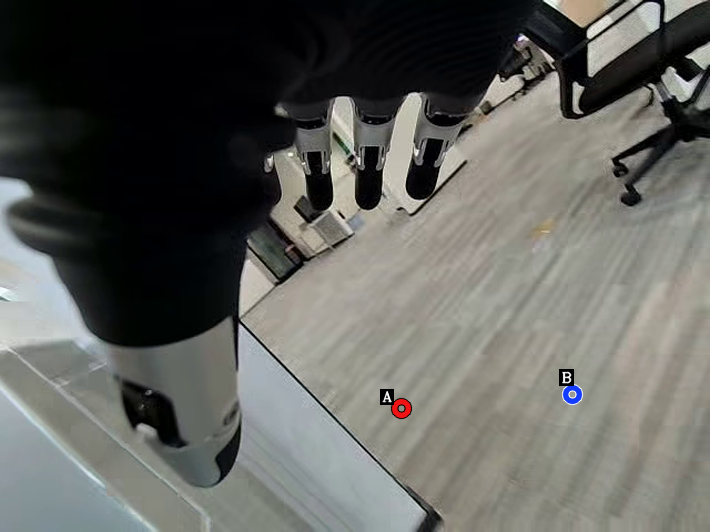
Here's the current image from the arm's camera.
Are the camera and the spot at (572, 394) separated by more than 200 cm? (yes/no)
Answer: no
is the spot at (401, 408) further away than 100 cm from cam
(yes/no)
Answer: yes
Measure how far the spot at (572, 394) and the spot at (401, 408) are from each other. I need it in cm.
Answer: I'd say 57.0 cm.
